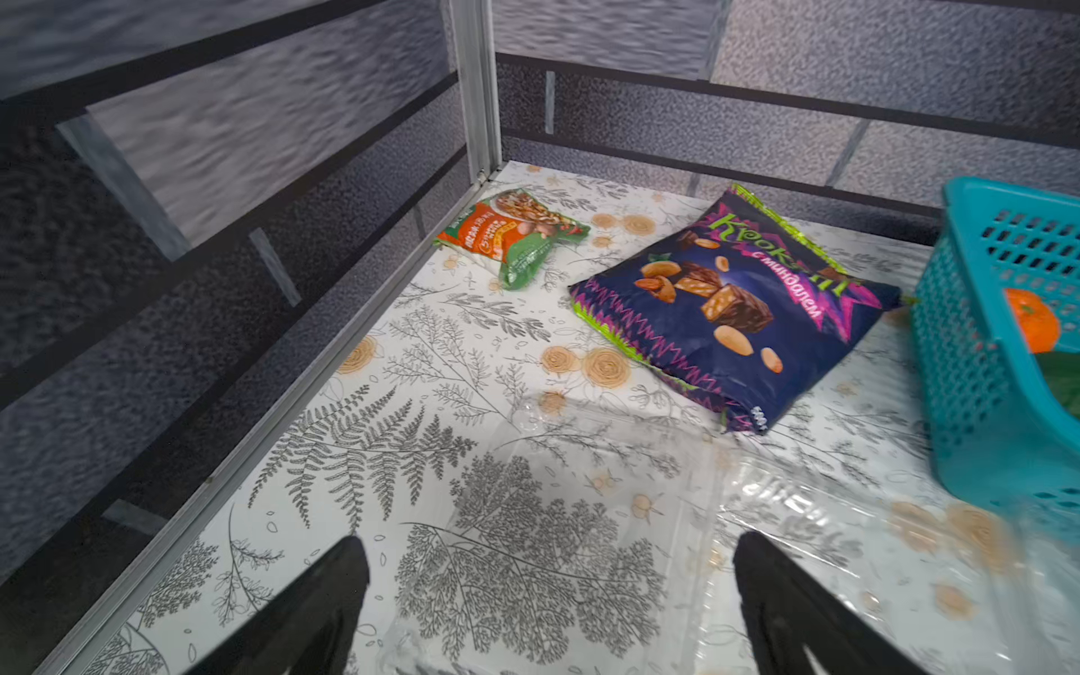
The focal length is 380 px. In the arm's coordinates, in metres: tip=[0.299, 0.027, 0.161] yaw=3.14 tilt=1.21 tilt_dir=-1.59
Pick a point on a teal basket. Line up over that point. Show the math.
Teal basket: at (976, 376)
Going straight down, the gripper lands at: (537, 631)
Gap right in the picture ~ 0.274 m
Gap up in the picture ~ 0.113 m
Picture right, in the arm's axes = (cos(yaw), sin(yaw)) = (cos(3.14), sin(3.14)) = (-1.000, 0.002)
Picture up, in the arm's axes = (-sin(yaw), cos(yaw)) = (-0.002, -1.000)
Move = gap right * picture right + gap up * picture up = 0.274 * (-1.000, 0.002) + 0.113 * (-0.002, -1.000) = (-0.274, -0.112) m
Target = tip + move = (0.299, 0.027) + (-0.274, -0.112) = (0.025, -0.085) m
Length of the move = sqrt((-0.274)**2 + (-0.112)**2) = 0.296 m
Lined up before the move (within 0.02 m)? 0.296 >= 0.02, so no
